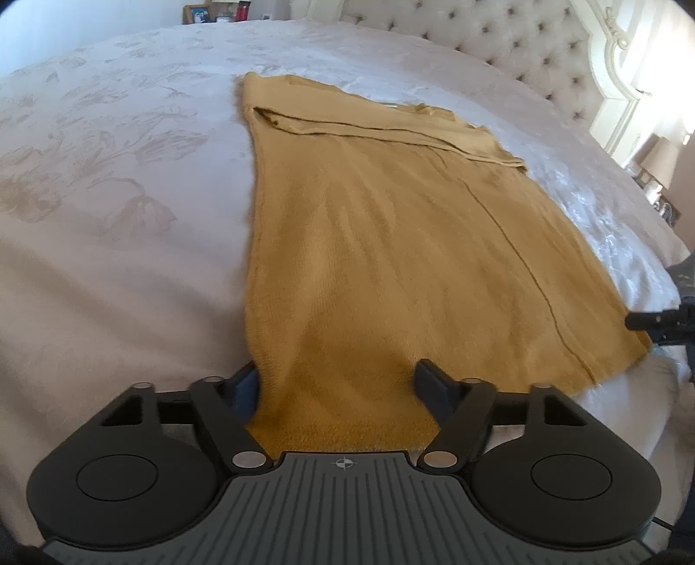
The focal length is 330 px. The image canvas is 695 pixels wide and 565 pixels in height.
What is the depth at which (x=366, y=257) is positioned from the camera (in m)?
0.182

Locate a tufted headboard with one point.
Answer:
[499,39]

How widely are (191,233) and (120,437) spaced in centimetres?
12.4

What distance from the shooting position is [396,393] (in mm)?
134

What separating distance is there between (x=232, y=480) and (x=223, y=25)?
105.0 centimetres

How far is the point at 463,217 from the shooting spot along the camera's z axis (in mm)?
244

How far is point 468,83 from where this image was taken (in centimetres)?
85.7

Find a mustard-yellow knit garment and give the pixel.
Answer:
(391,226)

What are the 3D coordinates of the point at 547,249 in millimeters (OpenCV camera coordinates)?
(192, -37, 260)

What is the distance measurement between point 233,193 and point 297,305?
0.094 meters

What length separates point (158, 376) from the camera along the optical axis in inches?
4.17

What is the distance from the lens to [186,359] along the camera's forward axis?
11.5 centimetres

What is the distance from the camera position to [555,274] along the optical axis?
233mm

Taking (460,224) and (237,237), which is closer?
(237,237)

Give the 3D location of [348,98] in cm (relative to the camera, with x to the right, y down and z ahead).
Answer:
(0.4, -26.5, 39.0)

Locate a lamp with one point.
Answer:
(660, 160)

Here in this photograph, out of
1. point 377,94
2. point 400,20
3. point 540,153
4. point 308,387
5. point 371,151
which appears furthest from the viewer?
point 400,20

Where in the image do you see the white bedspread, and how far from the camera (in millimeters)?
(108,195), 156 millimeters

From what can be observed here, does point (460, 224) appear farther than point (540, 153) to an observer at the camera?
No

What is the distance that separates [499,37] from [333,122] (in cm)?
132.0

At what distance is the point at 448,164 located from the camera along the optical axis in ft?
1.037

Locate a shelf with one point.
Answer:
[216, 11]
